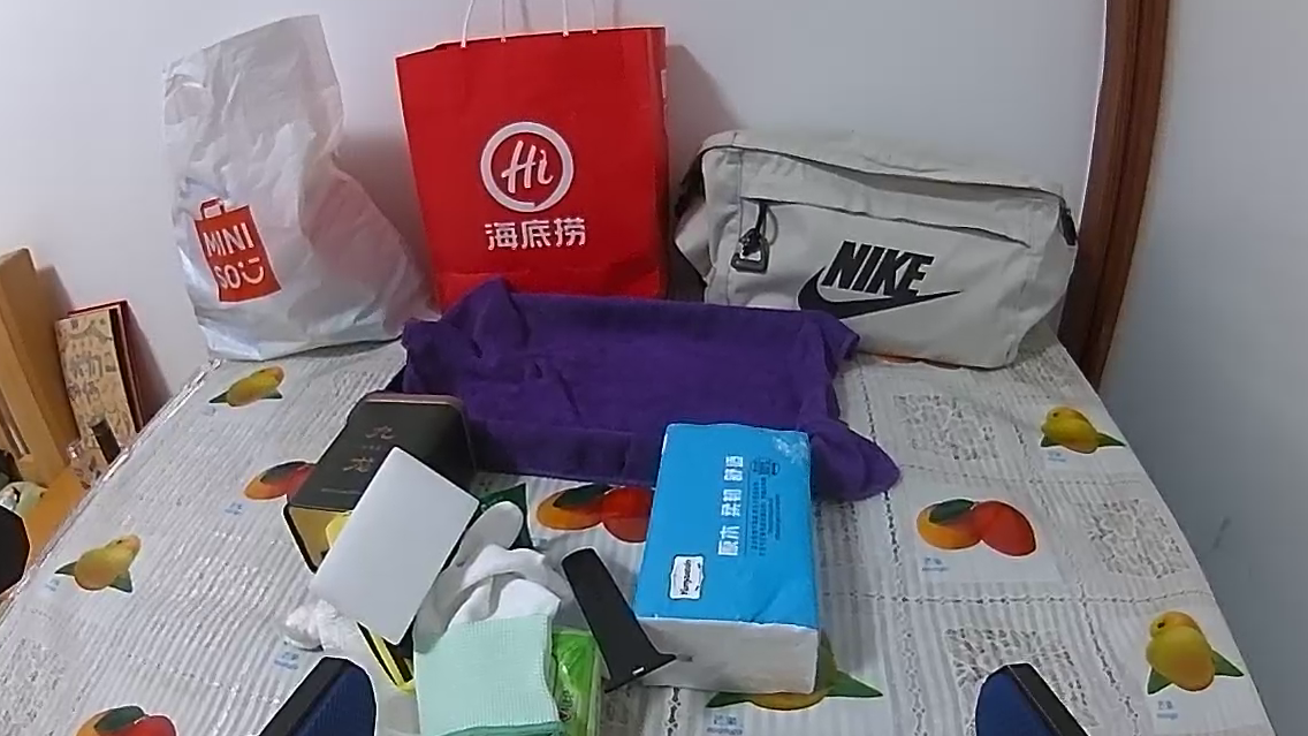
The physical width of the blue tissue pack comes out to 8 centimeters.
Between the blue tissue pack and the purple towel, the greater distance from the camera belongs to the purple towel.
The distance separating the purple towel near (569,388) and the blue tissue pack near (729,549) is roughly 27 centimeters.
